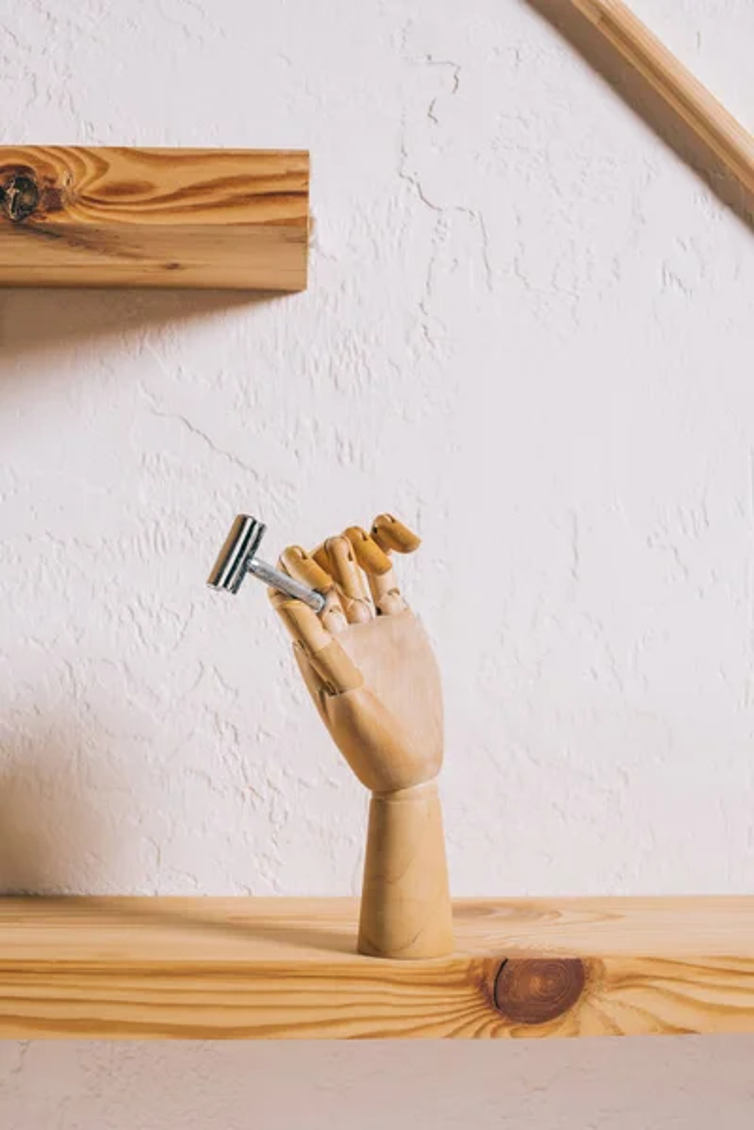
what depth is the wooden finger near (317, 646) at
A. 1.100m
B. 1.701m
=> A. 1.100m
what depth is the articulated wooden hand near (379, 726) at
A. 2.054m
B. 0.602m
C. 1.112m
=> C. 1.112m
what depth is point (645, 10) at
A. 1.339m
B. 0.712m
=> A. 1.339m
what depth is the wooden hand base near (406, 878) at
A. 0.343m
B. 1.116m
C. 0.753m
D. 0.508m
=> B. 1.116m
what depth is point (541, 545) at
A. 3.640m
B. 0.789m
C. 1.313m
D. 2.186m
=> C. 1.313m
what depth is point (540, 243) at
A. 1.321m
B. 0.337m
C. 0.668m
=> A. 1.321m
